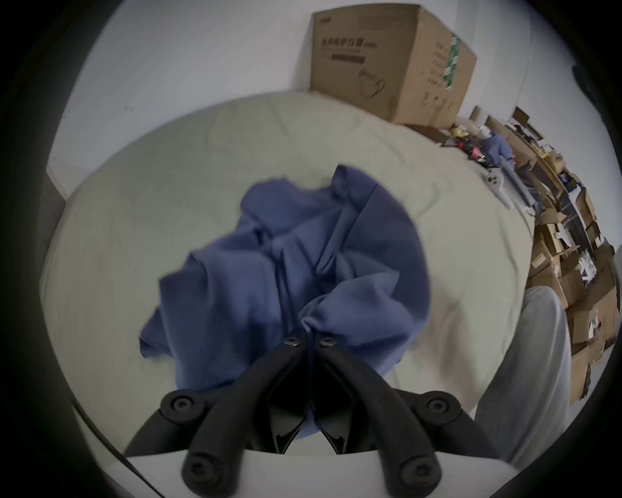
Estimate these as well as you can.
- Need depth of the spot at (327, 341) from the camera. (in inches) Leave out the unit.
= 3.5
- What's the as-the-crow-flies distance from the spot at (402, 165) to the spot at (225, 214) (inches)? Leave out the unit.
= 14.1
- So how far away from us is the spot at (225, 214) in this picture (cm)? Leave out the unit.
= 23.6
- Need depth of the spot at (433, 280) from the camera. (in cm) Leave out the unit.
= 20.4
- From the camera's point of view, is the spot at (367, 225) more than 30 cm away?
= No.
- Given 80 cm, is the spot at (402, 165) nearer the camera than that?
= Yes.
